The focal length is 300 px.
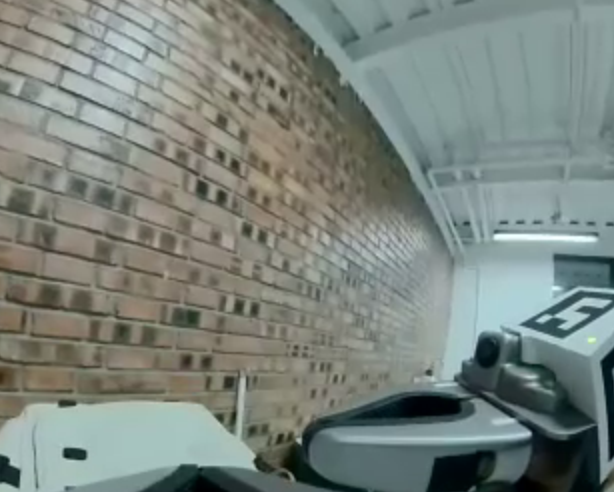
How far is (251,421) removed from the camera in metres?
0.91

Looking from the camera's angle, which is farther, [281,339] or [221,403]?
[281,339]

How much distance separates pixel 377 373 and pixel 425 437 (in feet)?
6.41

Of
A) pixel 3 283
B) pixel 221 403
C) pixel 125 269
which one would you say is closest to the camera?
pixel 3 283

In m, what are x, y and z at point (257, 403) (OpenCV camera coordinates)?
(-0.145, 0.531, 0.942)

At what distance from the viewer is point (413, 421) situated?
0.13 m

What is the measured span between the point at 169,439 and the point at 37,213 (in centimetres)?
50.0

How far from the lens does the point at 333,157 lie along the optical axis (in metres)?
1.50

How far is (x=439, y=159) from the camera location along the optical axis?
10.111 ft

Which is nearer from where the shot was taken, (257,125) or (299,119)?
(257,125)

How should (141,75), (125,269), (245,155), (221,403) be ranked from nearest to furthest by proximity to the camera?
(125,269) → (141,75) → (221,403) → (245,155)

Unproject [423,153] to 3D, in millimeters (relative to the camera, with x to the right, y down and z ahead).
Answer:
(1097, -873, 3007)

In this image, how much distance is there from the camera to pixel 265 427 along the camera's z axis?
0.97 meters

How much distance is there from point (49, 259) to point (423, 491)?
652 mm

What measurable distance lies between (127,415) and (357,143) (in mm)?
1738

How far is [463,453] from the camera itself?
11.0 cm

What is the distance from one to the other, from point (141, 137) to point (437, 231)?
346.6 cm

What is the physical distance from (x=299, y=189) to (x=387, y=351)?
134.1cm

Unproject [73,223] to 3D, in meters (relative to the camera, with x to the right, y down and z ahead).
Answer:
(-0.461, -0.071, 0.502)

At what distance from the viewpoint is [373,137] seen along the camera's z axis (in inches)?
79.18

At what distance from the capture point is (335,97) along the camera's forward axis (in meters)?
1.61

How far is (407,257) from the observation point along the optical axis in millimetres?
2459

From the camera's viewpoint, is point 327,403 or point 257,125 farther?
point 327,403
